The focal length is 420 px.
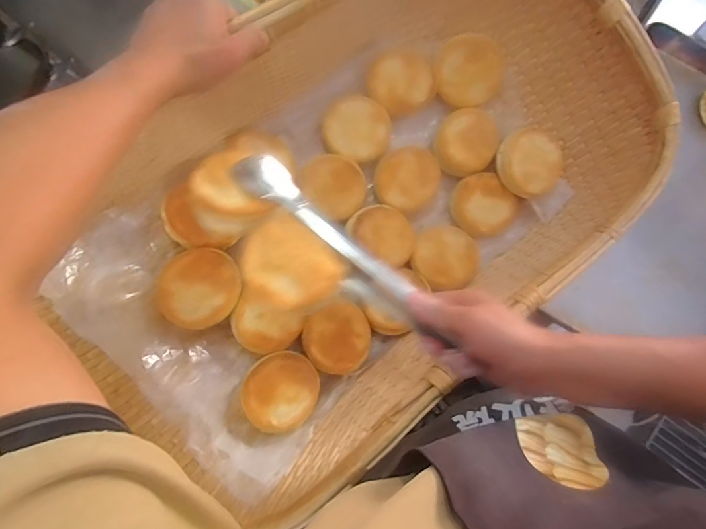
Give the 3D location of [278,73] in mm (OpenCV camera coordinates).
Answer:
(-95, -249, 554)

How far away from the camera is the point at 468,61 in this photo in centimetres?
61.9

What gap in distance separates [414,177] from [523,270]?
212mm

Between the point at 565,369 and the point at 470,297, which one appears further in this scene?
the point at 470,297

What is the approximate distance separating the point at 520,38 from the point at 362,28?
0.234 m

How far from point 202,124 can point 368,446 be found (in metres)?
0.437

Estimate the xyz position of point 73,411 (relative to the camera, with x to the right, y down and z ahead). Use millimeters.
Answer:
(-114, 60, 180)

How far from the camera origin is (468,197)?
2.072ft

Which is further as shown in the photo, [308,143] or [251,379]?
[308,143]

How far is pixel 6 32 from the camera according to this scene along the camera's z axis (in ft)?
2.538

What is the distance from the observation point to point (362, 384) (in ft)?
1.894

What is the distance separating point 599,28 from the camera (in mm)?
534

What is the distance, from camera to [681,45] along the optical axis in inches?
29.92

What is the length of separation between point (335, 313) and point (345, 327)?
0.024 metres

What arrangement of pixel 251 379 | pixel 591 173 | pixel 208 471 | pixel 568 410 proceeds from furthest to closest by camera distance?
pixel 591 173 → pixel 251 379 → pixel 208 471 → pixel 568 410

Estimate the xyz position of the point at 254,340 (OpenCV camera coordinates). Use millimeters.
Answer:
(-128, 99, 563)

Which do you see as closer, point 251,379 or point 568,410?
point 568,410

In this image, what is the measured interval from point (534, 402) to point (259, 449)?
1.101 feet

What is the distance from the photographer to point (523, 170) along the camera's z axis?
1.975 feet

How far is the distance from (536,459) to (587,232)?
1.261 ft

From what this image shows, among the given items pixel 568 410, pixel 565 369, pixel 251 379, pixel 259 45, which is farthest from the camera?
pixel 251 379

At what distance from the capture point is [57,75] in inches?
35.04

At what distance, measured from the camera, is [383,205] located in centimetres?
62.5
